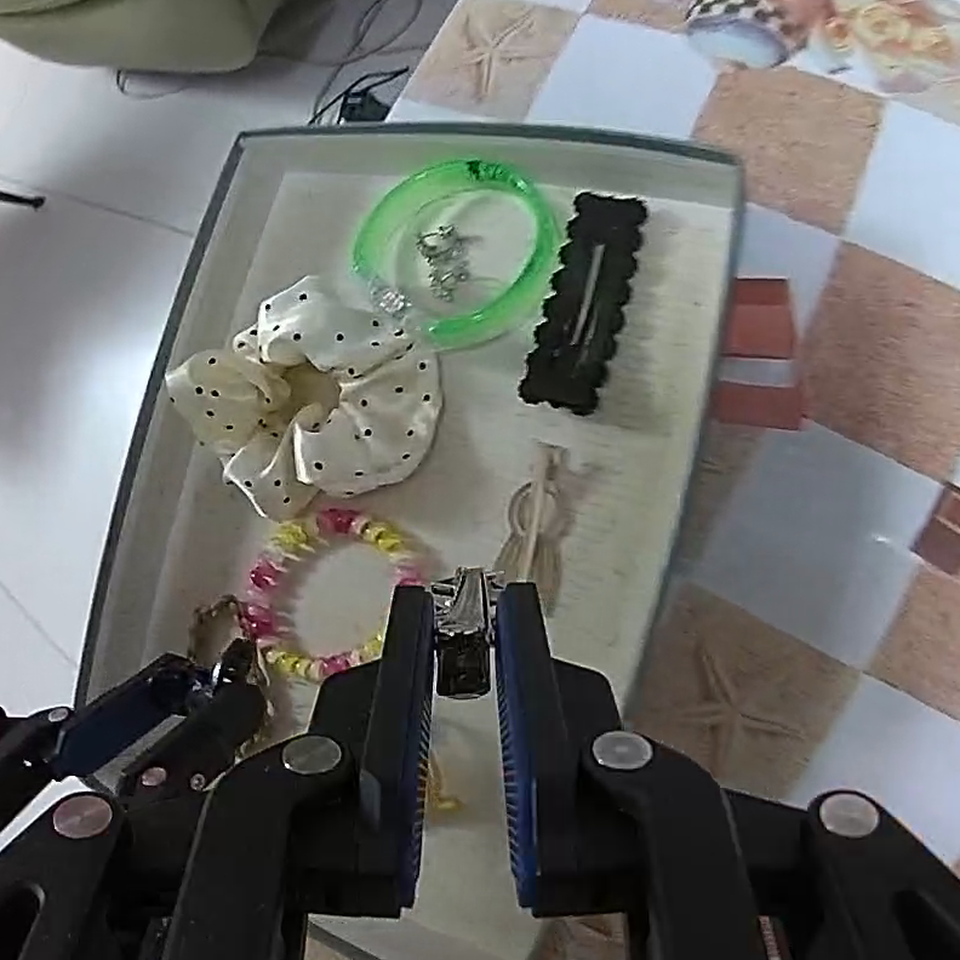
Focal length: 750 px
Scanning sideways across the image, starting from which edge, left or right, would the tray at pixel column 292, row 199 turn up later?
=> Right.
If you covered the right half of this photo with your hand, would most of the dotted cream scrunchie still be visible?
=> Yes.
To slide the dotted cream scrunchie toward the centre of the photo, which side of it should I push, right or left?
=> Left.
